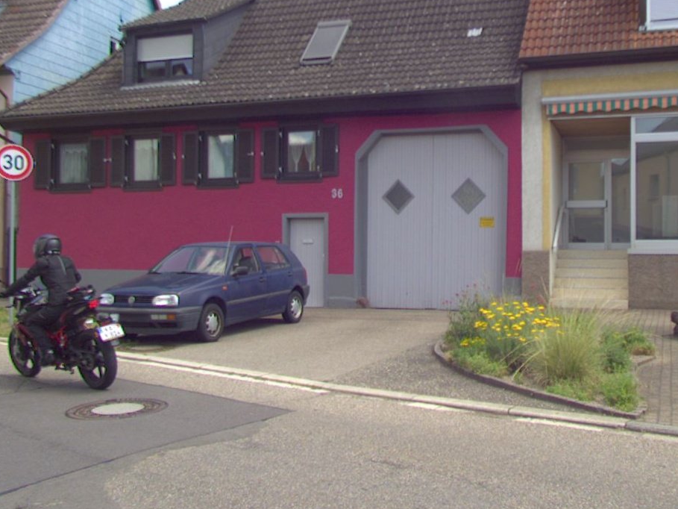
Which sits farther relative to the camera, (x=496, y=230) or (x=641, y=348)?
(x=496, y=230)

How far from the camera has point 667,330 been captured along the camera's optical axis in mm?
10714

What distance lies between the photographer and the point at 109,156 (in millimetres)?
18466

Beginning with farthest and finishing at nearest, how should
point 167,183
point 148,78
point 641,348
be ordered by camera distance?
1. point 148,78
2. point 167,183
3. point 641,348

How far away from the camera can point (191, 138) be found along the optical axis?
1747cm

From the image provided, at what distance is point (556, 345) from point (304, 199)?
9.89m

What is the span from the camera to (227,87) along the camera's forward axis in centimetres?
1702

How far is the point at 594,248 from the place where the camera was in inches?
627

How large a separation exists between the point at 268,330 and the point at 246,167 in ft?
17.9

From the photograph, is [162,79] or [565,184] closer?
[565,184]

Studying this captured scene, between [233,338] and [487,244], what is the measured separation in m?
5.97

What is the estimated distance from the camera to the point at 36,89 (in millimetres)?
20817

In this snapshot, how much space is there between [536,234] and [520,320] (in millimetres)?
5568

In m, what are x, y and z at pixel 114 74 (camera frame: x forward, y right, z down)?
(19.69, -5.76, -4.53)

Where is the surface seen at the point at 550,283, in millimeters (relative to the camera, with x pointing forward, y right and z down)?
(14185, 4136, 554)

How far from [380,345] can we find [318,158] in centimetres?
695

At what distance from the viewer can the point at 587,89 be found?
13953 millimetres

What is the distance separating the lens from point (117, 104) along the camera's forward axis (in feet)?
58.1

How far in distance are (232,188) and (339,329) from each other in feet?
19.4

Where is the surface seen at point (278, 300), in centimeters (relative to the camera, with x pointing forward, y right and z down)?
(1249, -98, 74)

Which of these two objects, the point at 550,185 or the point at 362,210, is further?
the point at 362,210

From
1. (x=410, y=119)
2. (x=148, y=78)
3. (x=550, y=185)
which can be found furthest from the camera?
(x=148, y=78)

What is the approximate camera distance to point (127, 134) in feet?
59.5
